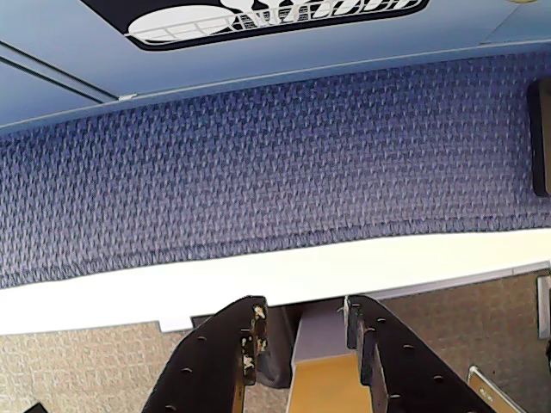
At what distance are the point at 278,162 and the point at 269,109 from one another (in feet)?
0.11

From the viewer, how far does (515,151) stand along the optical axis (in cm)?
35.6

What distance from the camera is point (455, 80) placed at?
351 millimetres

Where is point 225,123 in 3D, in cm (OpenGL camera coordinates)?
(-4.4, 5.1, -35.5)

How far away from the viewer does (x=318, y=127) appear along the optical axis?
35.4 centimetres

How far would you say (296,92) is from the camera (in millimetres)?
353

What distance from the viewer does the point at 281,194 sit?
1.175 ft

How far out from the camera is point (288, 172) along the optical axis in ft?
1.17

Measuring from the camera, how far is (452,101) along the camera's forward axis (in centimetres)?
35.2

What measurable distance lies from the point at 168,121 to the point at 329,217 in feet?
0.39

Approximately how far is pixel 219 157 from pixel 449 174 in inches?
5.76

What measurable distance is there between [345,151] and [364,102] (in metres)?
0.03

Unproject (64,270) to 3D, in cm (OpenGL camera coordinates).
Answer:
(-15.5, -4.5, -36.9)

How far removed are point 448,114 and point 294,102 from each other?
97 millimetres

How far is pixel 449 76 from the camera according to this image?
0.35 metres

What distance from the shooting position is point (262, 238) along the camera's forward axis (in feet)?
1.18

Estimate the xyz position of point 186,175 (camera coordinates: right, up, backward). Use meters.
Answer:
(-0.069, 0.018, -0.358)
